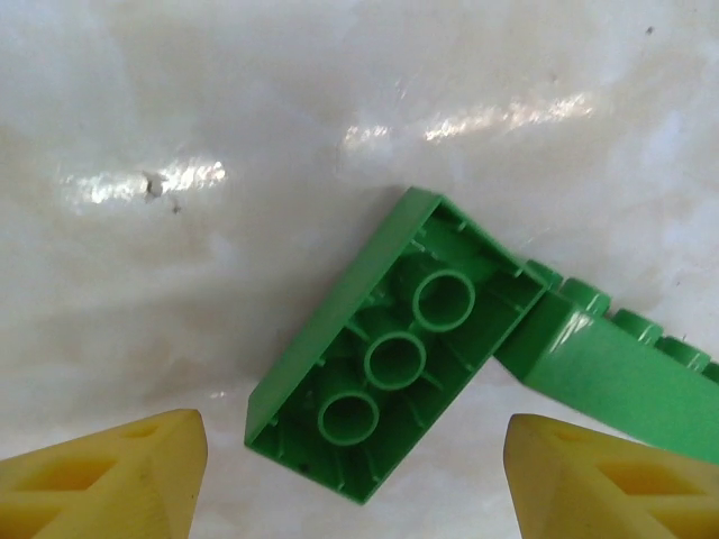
In the comparison between the surface at x=504, y=508 and the surface at x=404, y=327, the closer to the camera is the surface at x=404, y=327.
The surface at x=504, y=508 lies at a distance from the surface at x=130, y=482 of about 12 cm.
The distance from the camera to the surface at x=488, y=180 is 11 cm.
